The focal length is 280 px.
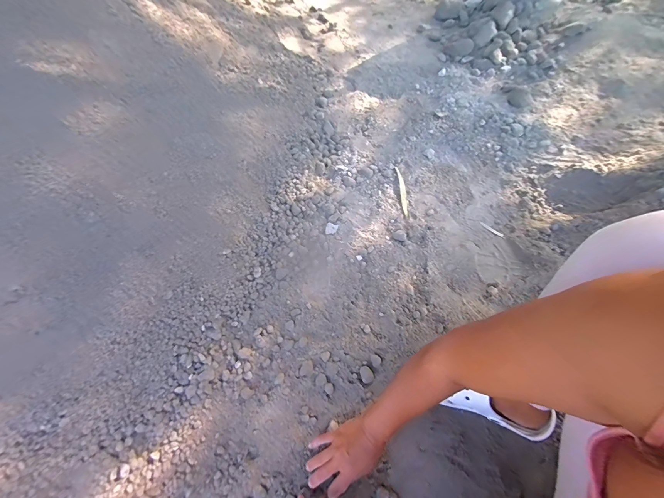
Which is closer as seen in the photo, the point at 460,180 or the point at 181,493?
the point at 181,493

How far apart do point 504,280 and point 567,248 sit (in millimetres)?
175

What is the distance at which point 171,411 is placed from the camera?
559 mm

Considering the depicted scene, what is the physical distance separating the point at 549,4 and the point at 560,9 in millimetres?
46

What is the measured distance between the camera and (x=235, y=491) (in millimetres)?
516

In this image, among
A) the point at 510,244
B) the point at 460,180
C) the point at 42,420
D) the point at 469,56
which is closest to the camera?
the point at 42,420

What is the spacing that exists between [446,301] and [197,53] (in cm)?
85.0

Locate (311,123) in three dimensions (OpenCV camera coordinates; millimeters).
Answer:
(-61, -378, 843)

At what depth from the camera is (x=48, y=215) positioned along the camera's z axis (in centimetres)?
47.3

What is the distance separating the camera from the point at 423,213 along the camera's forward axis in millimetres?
766

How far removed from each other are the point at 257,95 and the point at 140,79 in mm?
277

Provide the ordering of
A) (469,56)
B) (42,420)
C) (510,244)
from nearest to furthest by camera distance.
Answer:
(42,420), (510,244), (469,56)

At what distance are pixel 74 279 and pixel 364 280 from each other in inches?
22.21

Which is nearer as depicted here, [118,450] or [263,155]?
[118,450]

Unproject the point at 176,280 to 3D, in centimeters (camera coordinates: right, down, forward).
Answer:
(-32.1, 6.5, 58.0)

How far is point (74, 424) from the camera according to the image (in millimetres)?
512

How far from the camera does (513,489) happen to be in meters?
0.487

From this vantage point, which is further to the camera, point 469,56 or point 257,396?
point 469,56

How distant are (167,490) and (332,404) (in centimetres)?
33.0

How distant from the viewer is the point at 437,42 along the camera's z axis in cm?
111.5

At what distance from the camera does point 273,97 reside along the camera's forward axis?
797 mm

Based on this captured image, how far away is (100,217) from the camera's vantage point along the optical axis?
51.0cm

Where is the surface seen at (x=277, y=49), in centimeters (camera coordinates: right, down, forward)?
(-17.9, -65.9, 92.6)
